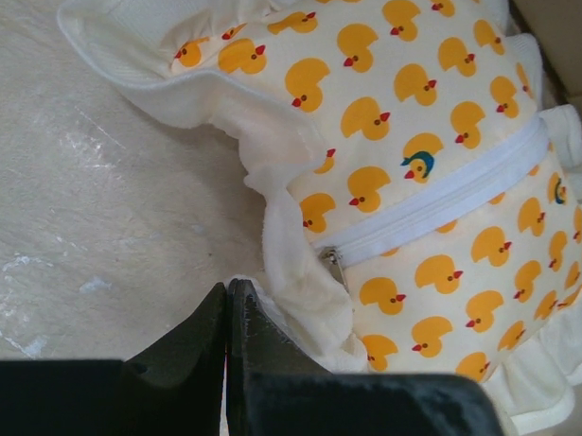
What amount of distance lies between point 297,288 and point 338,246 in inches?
0.91

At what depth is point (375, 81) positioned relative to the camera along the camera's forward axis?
143 mm

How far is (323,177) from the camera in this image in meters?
0.145

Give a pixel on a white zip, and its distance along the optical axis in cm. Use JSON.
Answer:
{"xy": [440, 202], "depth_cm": 14.8}

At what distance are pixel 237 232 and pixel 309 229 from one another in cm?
5.0

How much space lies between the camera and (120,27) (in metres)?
0.137

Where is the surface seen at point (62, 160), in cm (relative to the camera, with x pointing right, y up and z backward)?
(-9.6, 2.4, -16.2)

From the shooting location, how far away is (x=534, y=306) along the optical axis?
0.174 m

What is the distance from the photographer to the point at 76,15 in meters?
0.132

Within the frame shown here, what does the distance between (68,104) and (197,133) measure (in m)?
0.054

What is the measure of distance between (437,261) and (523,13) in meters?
0.143

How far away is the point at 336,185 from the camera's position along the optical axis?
0.480ft

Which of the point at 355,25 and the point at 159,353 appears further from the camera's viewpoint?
the point at 355,25

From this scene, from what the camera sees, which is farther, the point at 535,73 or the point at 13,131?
the point at 535,73

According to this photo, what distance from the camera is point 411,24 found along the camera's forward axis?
0.149m

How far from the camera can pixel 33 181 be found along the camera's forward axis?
159mm

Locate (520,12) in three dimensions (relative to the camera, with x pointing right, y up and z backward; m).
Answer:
(0.113, 0.101, -0.210)

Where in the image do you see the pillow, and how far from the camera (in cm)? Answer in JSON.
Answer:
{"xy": [416, 179], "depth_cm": 14.6}
